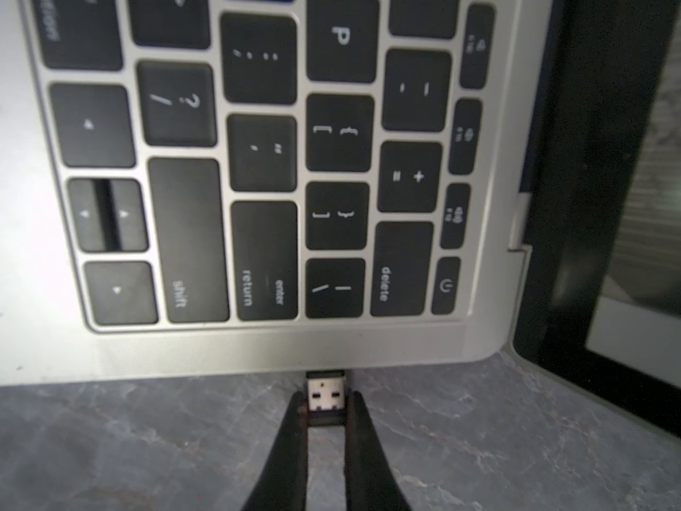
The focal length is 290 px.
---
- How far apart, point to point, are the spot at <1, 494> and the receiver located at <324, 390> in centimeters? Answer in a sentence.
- Taking depth into account, the spot at <1, 494> and the receiver located at <324, 390> are 11.6 cm apart.
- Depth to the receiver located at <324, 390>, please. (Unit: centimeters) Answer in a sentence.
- The receiver located at <324, 390> has a depth from the camera of 9.3 cm.
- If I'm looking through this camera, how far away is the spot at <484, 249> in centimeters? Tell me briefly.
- The spot at <484, 249> sits 8.4 cm from the camera.
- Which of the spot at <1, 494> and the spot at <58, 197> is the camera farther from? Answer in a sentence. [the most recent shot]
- From the camera's viewpoint, the farther of the spot at <1, 494> and the spot at <58, 197> is the spot at <1, 494>.
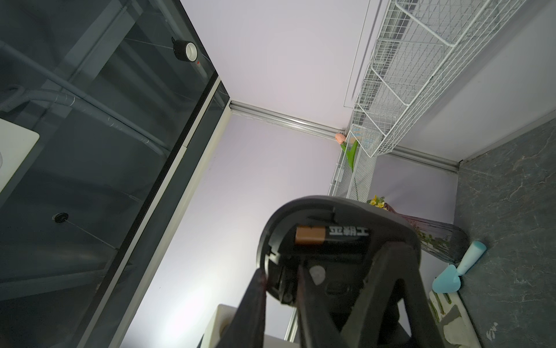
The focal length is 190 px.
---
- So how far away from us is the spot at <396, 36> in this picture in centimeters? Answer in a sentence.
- The spot at <396, 36> lies at roughly 40.7 cm from the camera.
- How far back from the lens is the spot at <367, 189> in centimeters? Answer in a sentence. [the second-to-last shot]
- The spot at <367, 189> lies at roughly 7.2 cm from the camera.
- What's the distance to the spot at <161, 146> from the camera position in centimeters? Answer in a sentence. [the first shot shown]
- In camera coordinates, the spot at <161, 146> has a depth of 6.1 cm.
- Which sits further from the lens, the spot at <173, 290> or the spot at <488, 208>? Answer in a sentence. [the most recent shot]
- Between the spot at <488, 208> and the spot at <173, 290>, the more distant from the lens is the spot at <173, 290>.
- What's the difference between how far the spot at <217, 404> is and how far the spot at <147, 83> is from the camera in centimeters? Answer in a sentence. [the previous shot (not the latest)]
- Subtracting the depth of the spot at <147, 83> from that of the spot at <217, 404> gives 3.7 cm.
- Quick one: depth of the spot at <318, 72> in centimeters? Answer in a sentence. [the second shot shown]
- Looking through the camera, the spot at <318, 72> is about 57.6 cm away.
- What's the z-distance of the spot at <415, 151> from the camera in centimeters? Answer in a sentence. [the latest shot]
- From the lens, the spot at <415, 151> is about 74.1 cm away.
